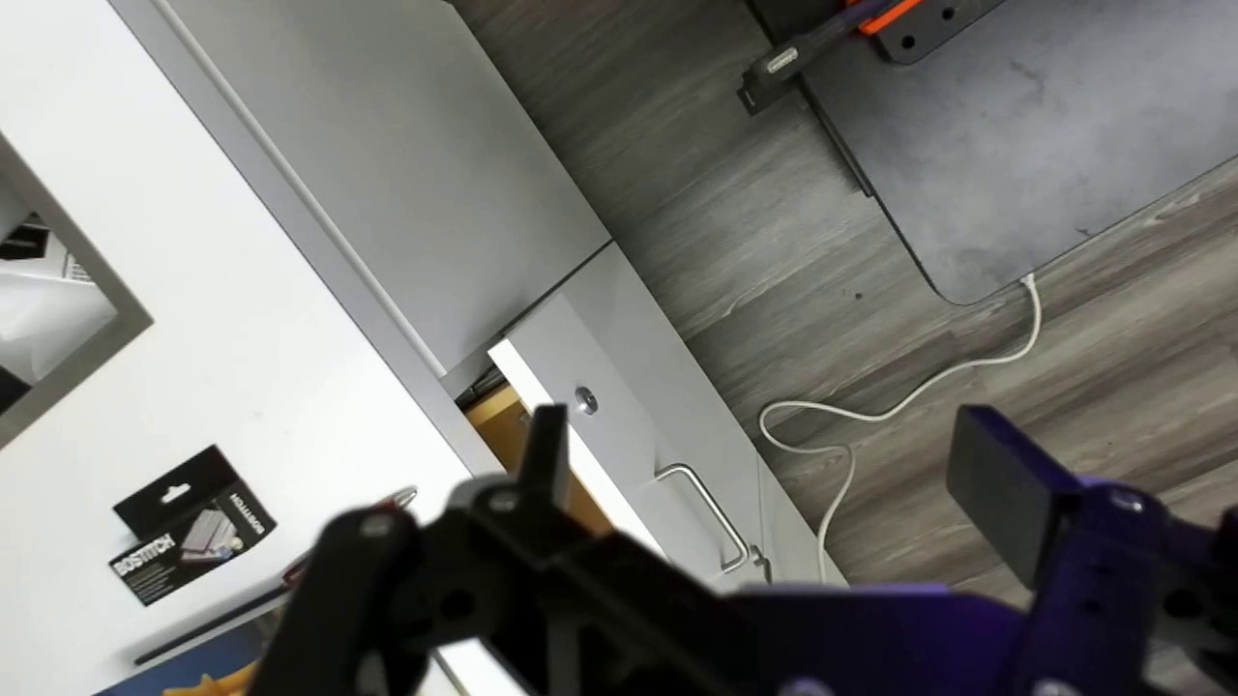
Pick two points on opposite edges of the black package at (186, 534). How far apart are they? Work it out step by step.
True span ≈ 7.8 cm
Opposite edges: (153, 481), (209, 571)
Span in the image = √((209 - 153)² + (571 - 481)²) = 106 px
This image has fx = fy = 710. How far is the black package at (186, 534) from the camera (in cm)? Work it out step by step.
Distance from the camera = focal length · true span / span in the image = 710 · 7.8 / 106 = 52.2 cm
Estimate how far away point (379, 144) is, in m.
0.629
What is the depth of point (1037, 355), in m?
1.272
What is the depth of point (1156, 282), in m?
1.210
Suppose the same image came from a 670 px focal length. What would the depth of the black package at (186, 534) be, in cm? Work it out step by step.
Distance from the camera = focal length · true span / span in the image = 670 · 7.8 / 106 = 49.3 cm
